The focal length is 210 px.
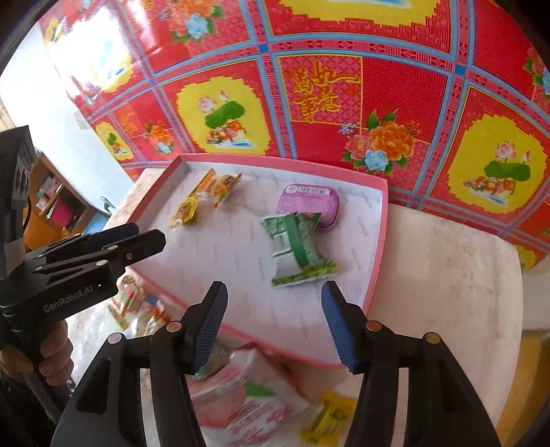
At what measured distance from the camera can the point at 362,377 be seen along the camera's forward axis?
4.94 inches

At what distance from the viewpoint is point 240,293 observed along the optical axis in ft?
0.60

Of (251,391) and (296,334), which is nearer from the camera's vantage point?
(251,391)

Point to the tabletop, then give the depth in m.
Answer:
(447, 275), 0.147 m

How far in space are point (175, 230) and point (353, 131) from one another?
0.22 m

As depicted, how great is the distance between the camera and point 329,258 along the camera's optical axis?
0.18 m

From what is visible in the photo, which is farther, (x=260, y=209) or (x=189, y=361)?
(x=260, y=209)

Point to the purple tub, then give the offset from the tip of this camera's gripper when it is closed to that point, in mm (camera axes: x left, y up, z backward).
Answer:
[309, 203], offset (-30, 62, -69)

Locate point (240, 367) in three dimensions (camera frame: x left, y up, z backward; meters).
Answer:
(0.020, -0.077, -0.099)

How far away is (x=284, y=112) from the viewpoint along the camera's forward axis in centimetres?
17.1

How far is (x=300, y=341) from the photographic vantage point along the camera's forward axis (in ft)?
0.50

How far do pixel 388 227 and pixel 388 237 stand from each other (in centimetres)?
1.2

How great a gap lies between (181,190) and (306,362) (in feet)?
0.86

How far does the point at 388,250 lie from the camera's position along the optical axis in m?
0.18

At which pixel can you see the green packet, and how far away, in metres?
(297,249), 0.156 metres

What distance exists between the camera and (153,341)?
0.06 meters

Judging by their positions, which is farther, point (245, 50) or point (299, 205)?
point (299, 205)

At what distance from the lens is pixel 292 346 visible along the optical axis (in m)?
0.15

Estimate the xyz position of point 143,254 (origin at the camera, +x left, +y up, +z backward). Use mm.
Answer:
(97, -17, -131)

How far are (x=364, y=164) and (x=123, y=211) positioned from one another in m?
0.36
